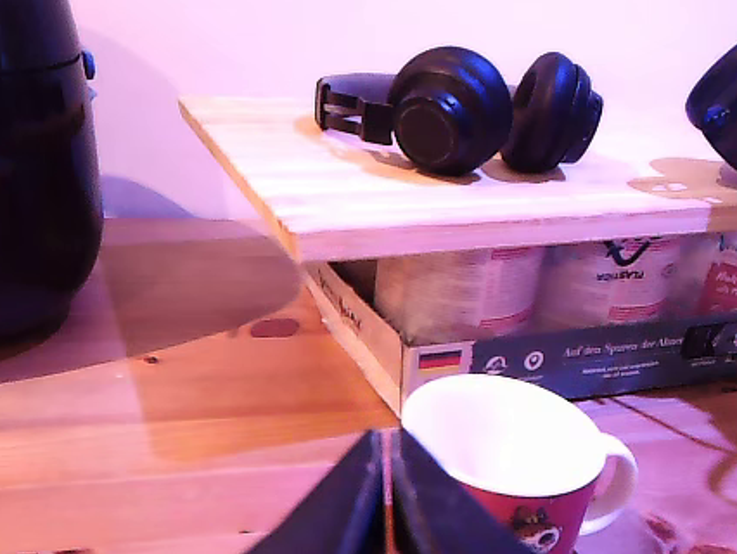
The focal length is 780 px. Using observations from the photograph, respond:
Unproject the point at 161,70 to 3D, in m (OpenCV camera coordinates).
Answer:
(-0.178, -0.179, 0.681)

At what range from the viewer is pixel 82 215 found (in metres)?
0.504

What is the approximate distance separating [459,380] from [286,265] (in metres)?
0.343

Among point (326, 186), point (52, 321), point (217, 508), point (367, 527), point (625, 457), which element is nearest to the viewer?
point (367, 527)

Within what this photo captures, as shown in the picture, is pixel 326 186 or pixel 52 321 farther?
pixel 52 321

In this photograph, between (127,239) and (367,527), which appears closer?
(367,527)

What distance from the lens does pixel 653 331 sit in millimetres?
509

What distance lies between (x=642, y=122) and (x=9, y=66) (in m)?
0.480

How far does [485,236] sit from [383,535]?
305 millimetres

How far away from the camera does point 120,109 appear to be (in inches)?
27.10

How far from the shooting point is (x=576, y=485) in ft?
0.980

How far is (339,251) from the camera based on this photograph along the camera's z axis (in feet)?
1.242

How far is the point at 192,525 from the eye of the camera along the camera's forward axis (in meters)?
0.376

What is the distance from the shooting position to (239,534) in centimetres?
37.3

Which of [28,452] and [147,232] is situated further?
[147,232]

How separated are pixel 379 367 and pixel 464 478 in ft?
0.648

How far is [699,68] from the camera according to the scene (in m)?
0.801

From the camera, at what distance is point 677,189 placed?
18.92 inches

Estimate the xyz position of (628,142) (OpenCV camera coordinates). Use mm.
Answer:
(193, -100, 584)

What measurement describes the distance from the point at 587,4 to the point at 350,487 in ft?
2.388

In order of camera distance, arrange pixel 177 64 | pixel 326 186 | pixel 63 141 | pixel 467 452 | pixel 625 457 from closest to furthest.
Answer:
pixel 467 452, pixel 625 457, pixel 326 186, pixel 63 141, pixel 177 64

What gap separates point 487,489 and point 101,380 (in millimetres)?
286

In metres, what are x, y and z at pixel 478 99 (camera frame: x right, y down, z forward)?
(0.061, -0.099, 0.437)
